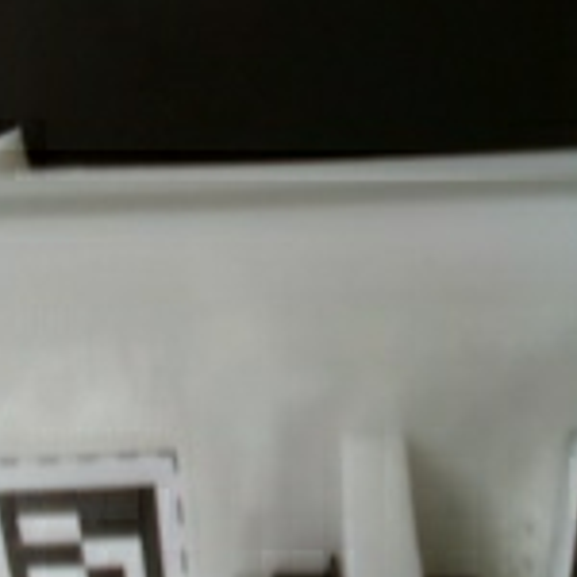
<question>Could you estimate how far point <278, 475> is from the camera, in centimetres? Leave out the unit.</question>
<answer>7.6</answer>
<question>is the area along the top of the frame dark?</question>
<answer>Yes, the top of the frame is almost entirely black.</answer>
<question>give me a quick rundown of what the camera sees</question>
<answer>A blurry pale, whitish surface fills most of the view, with a raised rim along its upper edge and a near-black background above. A black-and-white square marker is partly visible at the bottom left. A pale upright piece sticks up at the bottom, right of center, and another light edge is cut off at the lower right.</answer>
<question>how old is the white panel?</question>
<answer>Can't tell from a photo.</answer>
